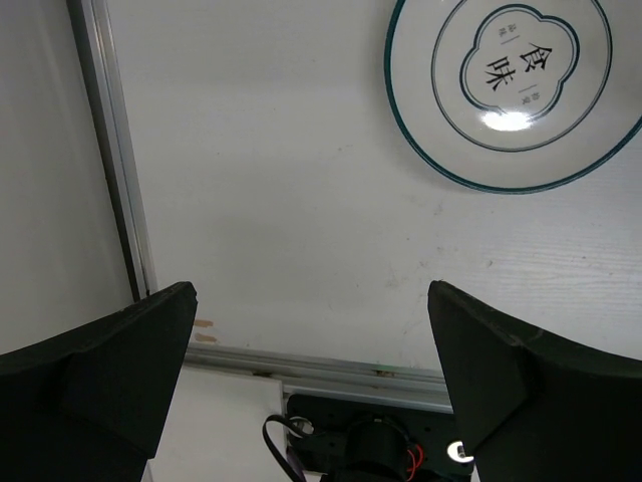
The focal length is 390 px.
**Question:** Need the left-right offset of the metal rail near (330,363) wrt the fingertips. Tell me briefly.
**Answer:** Roughly 0.013 m right.

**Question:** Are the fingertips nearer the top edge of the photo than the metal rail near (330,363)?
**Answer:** Yes.

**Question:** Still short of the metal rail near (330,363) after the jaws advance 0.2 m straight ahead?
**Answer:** No.

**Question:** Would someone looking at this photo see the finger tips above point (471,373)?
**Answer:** Yes.

